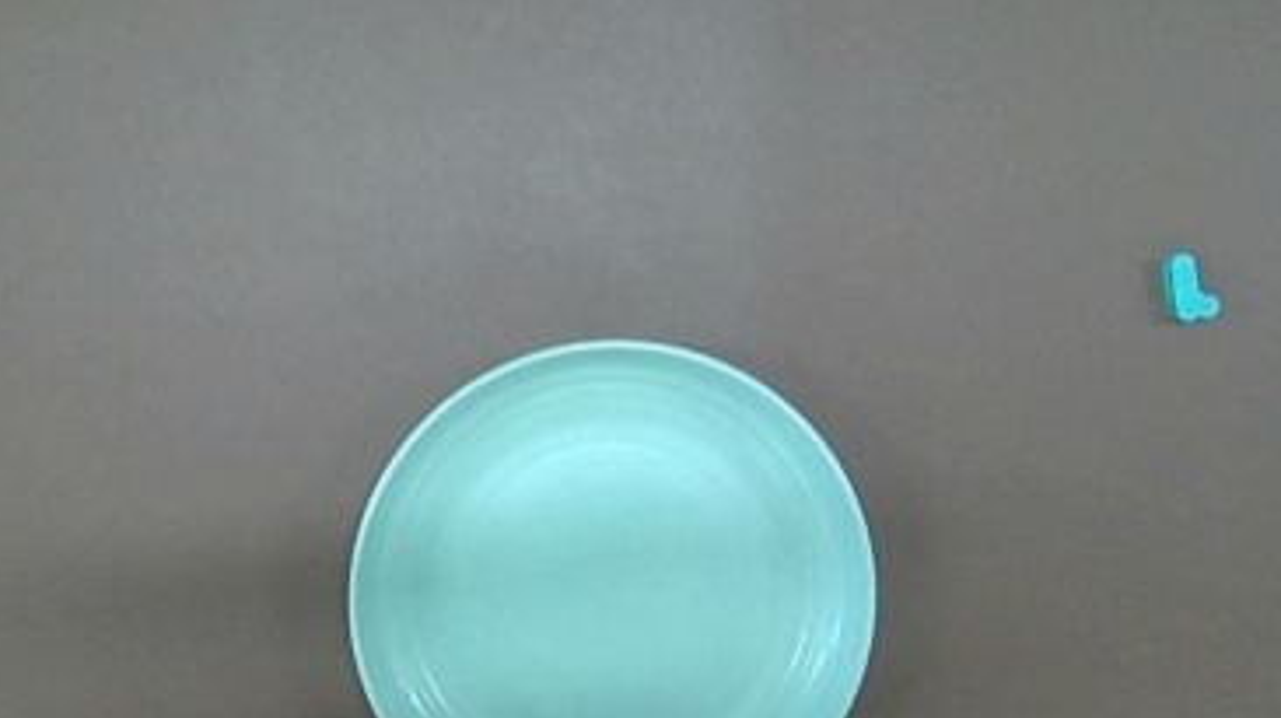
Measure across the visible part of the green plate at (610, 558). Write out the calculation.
Real span ≈ 19.7 cm
Opposite edges: (351, 600), (873, 600)
Span in pixels = 873 − 351 = 522 px
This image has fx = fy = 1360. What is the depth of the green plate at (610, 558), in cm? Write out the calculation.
Depth = focal length × real span ÷ span in pixels = 1360 × 19.7 ÷ 522 = 51.3 cm
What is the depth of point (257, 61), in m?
0.509
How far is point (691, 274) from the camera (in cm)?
52.1
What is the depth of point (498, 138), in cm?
51.3
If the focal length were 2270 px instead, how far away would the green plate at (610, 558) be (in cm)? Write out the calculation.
Depth = focal length × real span ÷ span in pixels = 2270 × 19.7 ÷ 522 = 85.7 cm
